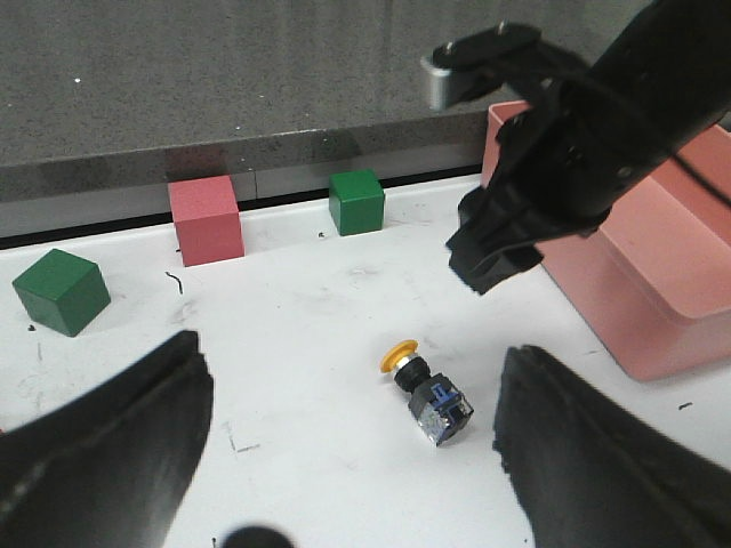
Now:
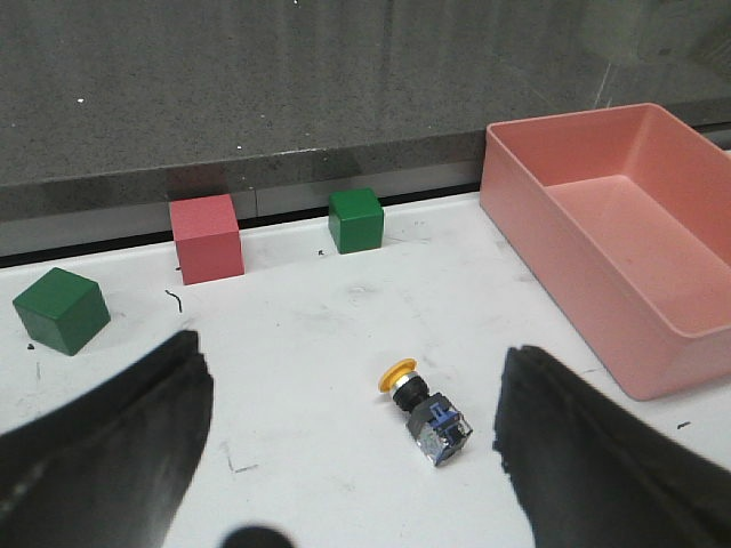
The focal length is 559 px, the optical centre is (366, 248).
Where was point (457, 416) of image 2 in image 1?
[458, 396]
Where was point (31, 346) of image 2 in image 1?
[32, 327]
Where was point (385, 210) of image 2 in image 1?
[386, 192]
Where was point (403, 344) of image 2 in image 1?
[404, 325]
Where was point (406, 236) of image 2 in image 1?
[406, 218]
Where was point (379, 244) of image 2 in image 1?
[380, 226]
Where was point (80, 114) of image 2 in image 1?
[77, 94]
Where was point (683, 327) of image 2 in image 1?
[685, 308]
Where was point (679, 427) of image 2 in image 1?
[680, 408]
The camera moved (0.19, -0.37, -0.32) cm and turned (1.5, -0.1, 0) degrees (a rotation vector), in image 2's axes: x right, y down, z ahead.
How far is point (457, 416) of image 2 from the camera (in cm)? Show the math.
In image 1: (458, 396)
Lens distortion: small
Corrected for the turn = (458, 396) rotated by (-1.5, 0.1, 0) degrees = (460, 412)
Disparity in y = 412 - 416 = -4 px, too small to triangulate
Depth ≈ 42.4 cm
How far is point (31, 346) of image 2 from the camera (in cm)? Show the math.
In image 1: (32, 327)
Lens distortion: small
Corrected for the turn = (32, 327) rotated by (-1.5, 0.1, 0) degrees = (32, 342)
Disparity in y = 342 - 346 = -4 px, too small to triangulate
Depth ≈ 49.2 cm
